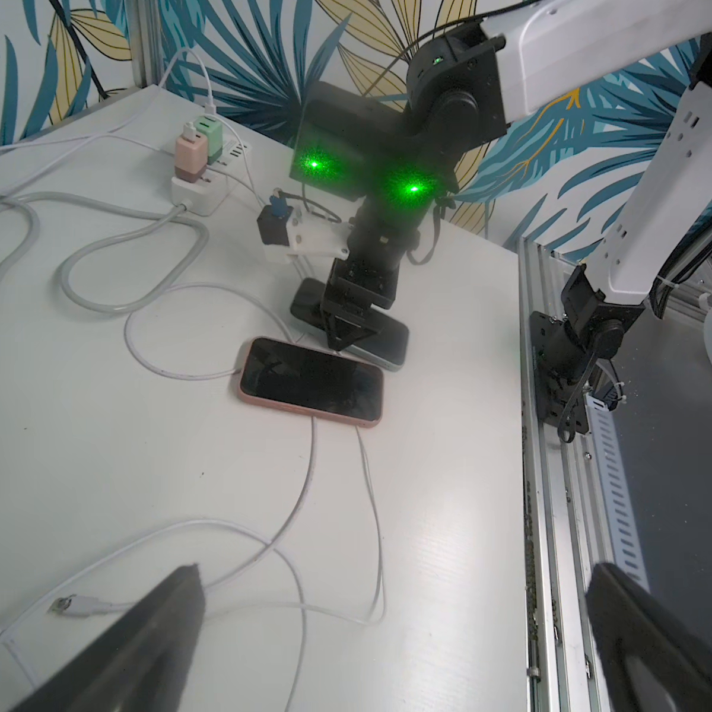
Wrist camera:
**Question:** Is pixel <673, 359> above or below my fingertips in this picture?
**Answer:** above

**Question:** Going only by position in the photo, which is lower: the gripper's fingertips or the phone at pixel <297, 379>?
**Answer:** the gripper's fingertips

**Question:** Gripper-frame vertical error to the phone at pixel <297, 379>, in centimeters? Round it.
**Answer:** 12 centimeters down

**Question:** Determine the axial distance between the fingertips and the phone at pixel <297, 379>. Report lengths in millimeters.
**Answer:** 298 millimeters

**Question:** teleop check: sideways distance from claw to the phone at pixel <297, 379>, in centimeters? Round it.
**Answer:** 10 centimeters left

